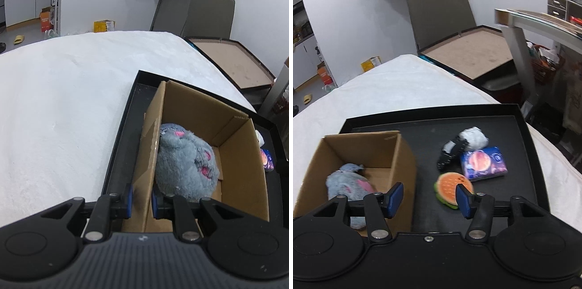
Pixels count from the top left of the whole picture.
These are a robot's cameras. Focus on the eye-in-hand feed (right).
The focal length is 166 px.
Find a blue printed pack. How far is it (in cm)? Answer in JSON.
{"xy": [483, 163], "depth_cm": 25.1}
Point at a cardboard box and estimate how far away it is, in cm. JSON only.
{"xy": [402, 155], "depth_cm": 21.0}
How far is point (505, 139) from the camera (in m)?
0.292
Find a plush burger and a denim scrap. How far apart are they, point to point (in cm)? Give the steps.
Plush burger: at (450, 186), depth ~ 23.0 cm
Denim scrap: at (351, 167), depth ~ 25.5 cm
Offset in the image plane ~ 16.1 cm
Depth offset = 25.5 - 23.0 = 2.5 cm
Straight-line distance = sqrt(offset in the image plane**2 + depth offset**2) = sqrt(16.1**2 + 2.5**2) = 16.3 cm
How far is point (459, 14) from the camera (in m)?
0.642
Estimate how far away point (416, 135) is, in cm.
33.3
